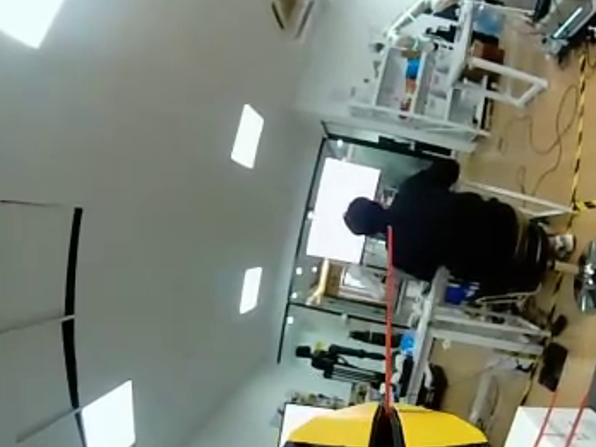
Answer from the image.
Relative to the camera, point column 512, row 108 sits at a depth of 296.6 centimetres.
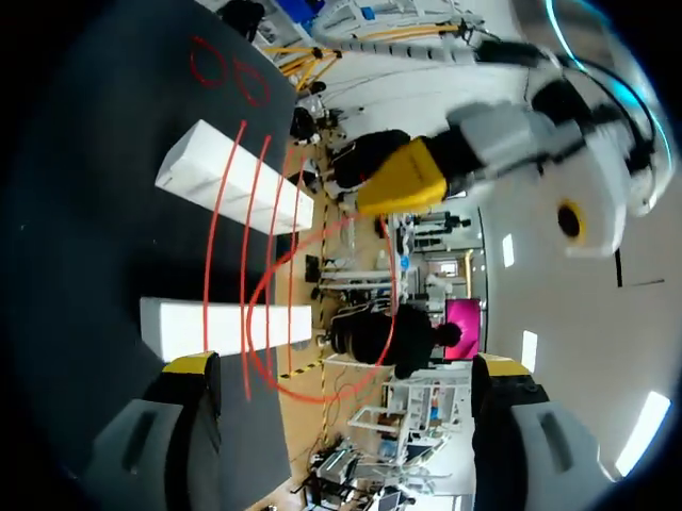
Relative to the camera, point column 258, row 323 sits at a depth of 28.7 centimetres.
